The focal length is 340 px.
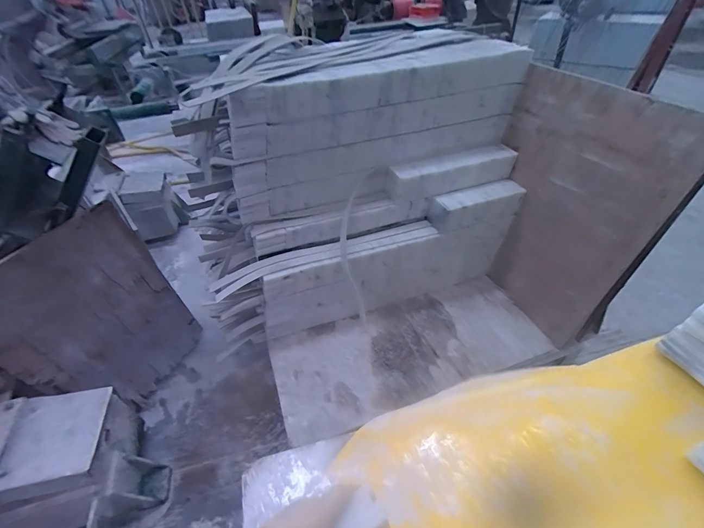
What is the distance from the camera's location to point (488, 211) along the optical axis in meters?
1.26

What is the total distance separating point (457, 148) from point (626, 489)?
110.3cm

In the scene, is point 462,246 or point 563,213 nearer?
point 563,213

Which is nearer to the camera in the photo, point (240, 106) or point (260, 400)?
point (240, 106)

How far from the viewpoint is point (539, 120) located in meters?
1.20

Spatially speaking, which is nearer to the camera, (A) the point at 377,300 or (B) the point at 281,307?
(B) the point at 281,307

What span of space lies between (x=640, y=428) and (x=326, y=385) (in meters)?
0.88

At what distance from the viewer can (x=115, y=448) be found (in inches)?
43.84

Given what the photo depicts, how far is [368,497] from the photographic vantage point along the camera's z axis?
0.39 m

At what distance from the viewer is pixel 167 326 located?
1.44 metres

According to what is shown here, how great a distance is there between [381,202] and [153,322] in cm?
102.7

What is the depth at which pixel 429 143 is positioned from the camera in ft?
4.08

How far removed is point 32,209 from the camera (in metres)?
1.01

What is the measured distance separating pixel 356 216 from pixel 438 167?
1.255 feet

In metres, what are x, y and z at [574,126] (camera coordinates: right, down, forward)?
(0.710, -0.437, 1.084)

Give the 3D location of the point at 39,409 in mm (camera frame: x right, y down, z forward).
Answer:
(-958, 447, 1043)

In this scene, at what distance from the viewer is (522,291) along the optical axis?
53.22 inches

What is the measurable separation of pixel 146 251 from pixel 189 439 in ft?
2.49

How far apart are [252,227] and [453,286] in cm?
85.9

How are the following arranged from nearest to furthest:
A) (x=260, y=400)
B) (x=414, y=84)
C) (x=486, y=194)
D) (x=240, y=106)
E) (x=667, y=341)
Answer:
(x=667, y=341)
(x=240, y=106)
(x=414, y=84)
(x=486, y=194)
(x=260, y=400)

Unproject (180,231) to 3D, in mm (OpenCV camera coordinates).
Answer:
(-1149, -220, 2274)

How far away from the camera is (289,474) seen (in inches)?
20.00

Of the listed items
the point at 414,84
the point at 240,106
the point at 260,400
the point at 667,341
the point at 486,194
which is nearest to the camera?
the point at 667,341
